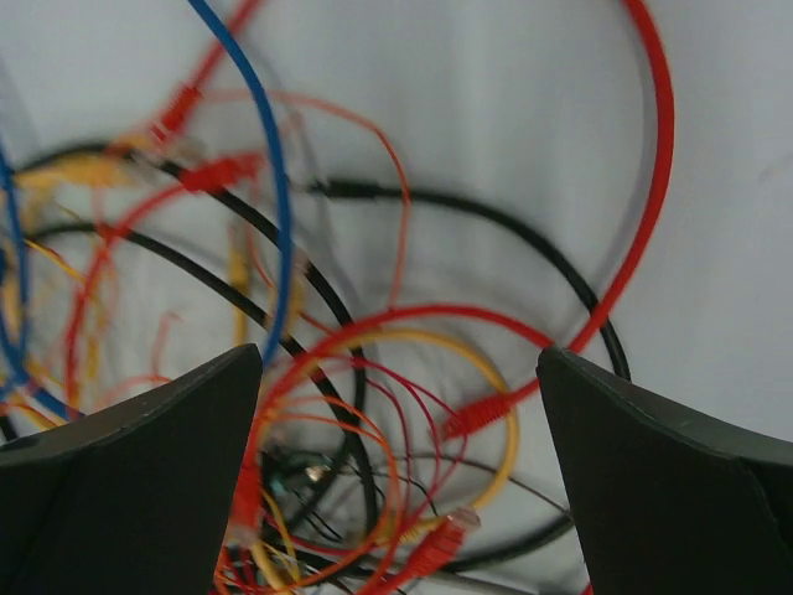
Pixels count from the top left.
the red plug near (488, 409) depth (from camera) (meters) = 0.22
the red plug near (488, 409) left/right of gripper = right
